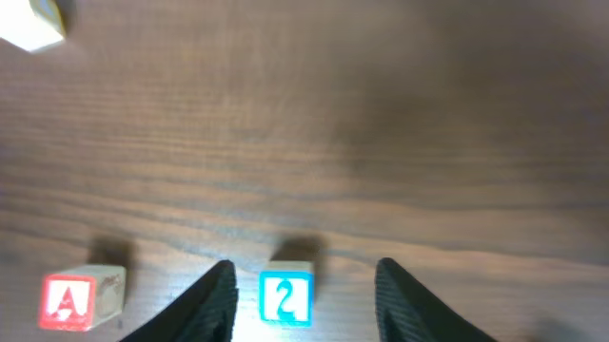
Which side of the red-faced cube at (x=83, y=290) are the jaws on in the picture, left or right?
Right
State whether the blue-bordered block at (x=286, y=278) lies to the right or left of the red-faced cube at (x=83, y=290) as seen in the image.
Right
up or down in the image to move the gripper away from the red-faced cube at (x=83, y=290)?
Up
